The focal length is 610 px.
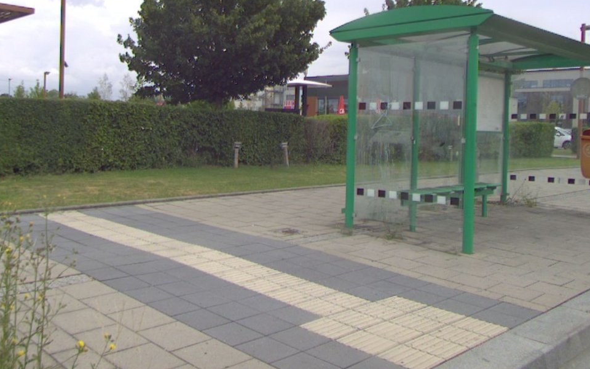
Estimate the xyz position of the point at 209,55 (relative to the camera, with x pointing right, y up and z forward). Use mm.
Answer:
(-2013, 2922, 14166)

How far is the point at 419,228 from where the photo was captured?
7.81 meters

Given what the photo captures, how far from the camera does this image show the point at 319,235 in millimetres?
6953

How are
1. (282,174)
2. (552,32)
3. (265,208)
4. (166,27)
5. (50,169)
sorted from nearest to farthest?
(552,32) < (265,208) < (50,169) < (282,174) < (166,27)

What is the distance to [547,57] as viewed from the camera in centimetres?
1053

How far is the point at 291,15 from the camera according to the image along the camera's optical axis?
1399cm

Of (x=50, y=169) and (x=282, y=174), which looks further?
(x=282, y=174)

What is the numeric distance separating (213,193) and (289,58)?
5.58 meters

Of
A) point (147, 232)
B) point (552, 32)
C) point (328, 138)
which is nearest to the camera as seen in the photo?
point (147, 232)

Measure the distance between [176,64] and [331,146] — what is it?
5704 mm

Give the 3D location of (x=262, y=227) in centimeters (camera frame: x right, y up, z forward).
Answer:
(-40, -48, 728)

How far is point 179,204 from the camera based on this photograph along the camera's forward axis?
8.58 meters

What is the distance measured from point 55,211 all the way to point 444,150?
1669 centimetres

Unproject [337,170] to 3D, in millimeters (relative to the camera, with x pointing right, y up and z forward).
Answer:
(943, 322, 14378)

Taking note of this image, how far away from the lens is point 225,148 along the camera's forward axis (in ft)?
48.6

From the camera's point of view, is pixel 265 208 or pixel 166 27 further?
pixel 166 27

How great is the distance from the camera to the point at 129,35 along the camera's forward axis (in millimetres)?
15161

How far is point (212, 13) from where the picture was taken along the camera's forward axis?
43.3 feet

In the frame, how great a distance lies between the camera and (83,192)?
29.3 ft

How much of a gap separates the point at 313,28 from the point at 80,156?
7053 mm

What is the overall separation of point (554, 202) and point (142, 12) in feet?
31.3

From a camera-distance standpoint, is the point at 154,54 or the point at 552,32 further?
the point at 154,54

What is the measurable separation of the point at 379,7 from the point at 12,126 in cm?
701
